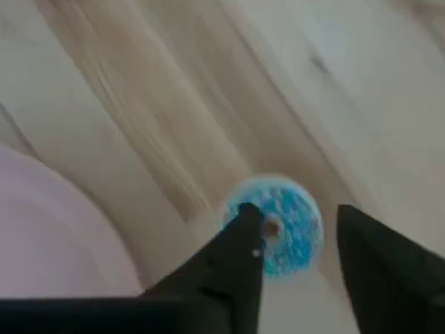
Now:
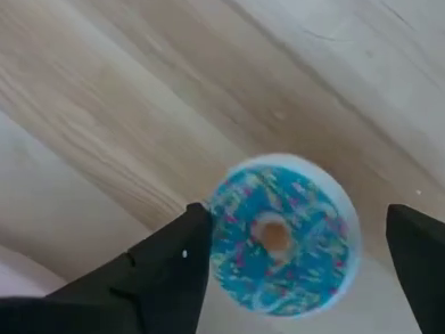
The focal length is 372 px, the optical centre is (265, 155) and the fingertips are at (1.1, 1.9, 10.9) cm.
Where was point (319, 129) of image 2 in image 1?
[300, 164]
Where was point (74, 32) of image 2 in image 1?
[163, 65]
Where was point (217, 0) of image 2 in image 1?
[259, 72]
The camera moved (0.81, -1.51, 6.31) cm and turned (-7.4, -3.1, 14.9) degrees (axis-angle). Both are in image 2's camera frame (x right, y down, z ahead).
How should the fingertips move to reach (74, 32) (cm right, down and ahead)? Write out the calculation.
In image 1: (163, 65)
Lens distortion: small
With the camera's turn undone = (163, 65) rotated by (7.4, 3.1, -14.9) degrees = (155, 42)
Disparity in x = 155 - 74 = 81 px
Pixels from centre = 155 - 265 = -110 px
Depth = (focal length * move right - pixels from centre * move ahead) / disparity = (372 * 0.81 - (-110) * 6.31) / 81 = (301.32 - (-694.1)) / 81 = 995.42 / 81 = 12.3 cm
Right of the camera = (x - centre x) * depth / focal length = (74 - 265) * 12.3 / 372 = -6.3 cm
Down from the camera = (y - centre y) * depth / focal length = (32 - 155) * 12.3 / 372 = -4.1 cm
From the fingertips = (right, down, depth) - fingertips = (-6.3, -4.1, 12.3) - (1.1, 1.9, 10.9) = (-7.4, -6.0, 1.4) cm
Between the fingers? no
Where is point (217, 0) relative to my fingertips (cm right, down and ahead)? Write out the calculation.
In image 1: (259, 72)
Lens distortion: small
With the camera's turn undone = (259, 72) rotated by (7.4, 3.1, -14.9) degrees = (251, 22)
Disparity in x = 251 - 217 = 34 px
Pixels from centre = 251 - 265 = -14 px
Depth = (focal length * move right - pixels from centre * move ahead) / disparity = (372 * 0.81 - (-14) * 6.31) / 34 = (301.32 - (-88.34)) / 34 = 389.66 / 34 = 11.5 cm
Right of the camera = (x - centre x) * depth / focal length = (217 - 265) * 11.5 / 372 = -1.5 cm
Down from the camera = (y - centre y) * depth / focal length = (0 - 155) * 11.5 / 372 = -4.8 cm
From the fingertips = (right, down, depth) - fingertips = (-1.5, -4.8, 11.5) - (1.1, 1.9, 10.9) = (-2.6, -6.7, 0.6) cm
Between the fingers? no
